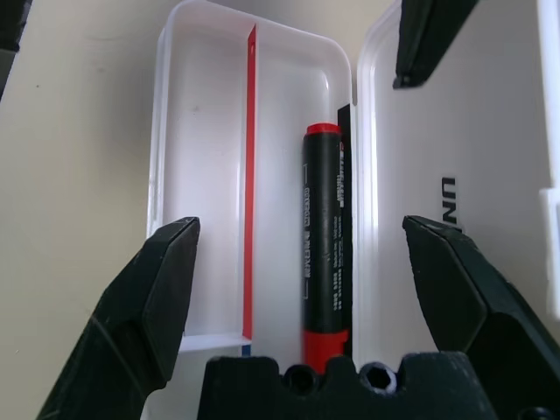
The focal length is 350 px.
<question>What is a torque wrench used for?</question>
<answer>It is used to tighten a bolt or nut to a set torque.</answer>
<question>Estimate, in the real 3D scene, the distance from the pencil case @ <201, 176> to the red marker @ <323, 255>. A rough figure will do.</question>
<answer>about 0.06 metres</answer>
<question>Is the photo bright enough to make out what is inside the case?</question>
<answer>Yes, the light is good enough to see the contents clearly.</answer>
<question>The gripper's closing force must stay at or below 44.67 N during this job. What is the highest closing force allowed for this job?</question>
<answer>The highest closing force allowed is 44.67 N.</answer>
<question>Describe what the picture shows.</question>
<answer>A close view from a gripper looks down at an open white case on a pale surface, with a black and red marker inside it beside a red-edged divider.</answer>
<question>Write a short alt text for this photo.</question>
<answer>A black and red marker lies in an open white plastic case, with black gripper parts around the edges of the view.</answer>
